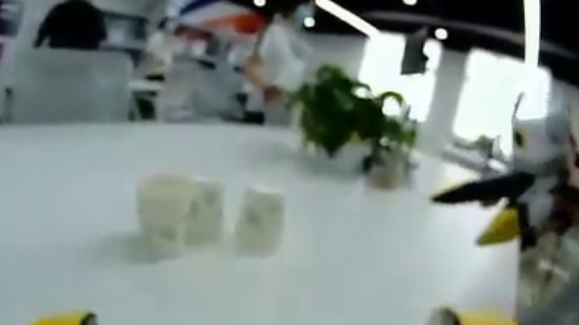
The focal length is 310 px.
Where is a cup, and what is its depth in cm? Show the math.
Location: (260, 225)
Opposite edges: (238, 219), (282, 225)
Span in the image = sqrt((282 - 238)^2 + (225 - 219)^2) = 44 px
Physical span ≈ 5.8 cm
Depth = focal length * physical span / span in the image = 310 * 5.8 / 44 = 40.9 cm
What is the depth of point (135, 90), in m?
2.660
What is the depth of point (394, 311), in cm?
33.1
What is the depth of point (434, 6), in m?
3.789
